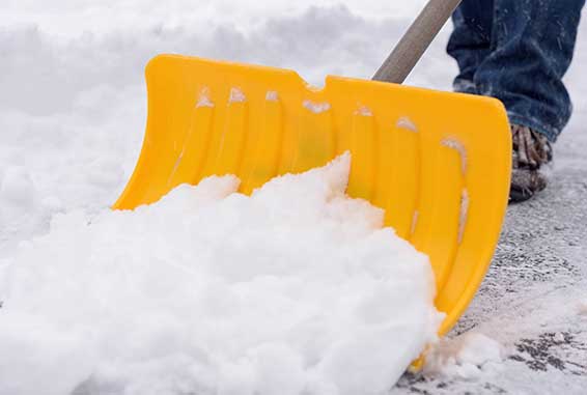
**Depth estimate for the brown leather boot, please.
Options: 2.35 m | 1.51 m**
2.35 m

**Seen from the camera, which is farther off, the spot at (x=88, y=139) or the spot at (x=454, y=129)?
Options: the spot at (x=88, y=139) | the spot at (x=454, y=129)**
the spot at (x=88, y=139)

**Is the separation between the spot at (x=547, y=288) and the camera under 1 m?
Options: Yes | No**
No

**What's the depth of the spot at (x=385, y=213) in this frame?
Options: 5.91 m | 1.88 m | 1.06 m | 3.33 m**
1.88 m

